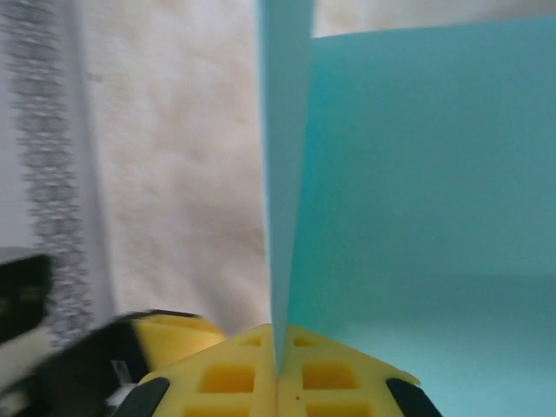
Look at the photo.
Guess how far the spot at (220, 195) is from the lens. Answer in a sentence.

From the viewpoint of this photo, the spot at (220, 195) is 23.6 cm away.

Of the two, the spot at (50, 375) and the spot at (16, 132), which one is farther back? Answer in a sentence.

Between the spot at (50, 375) and the spot at (16, 132), the one lying at greater depth is the spot at (16, 132).

How far off is the spot at (393, 168) from whoever took this picture? Answer in a sentence.

Relative to the camera, the spot at (393, 168) sits at a depth of 12.5 cm.

Give me the depth of the spot at (400, 139). Answer in a sentence.

Measured from the camera, the spot at (400, 139) is 12.1 cm away.

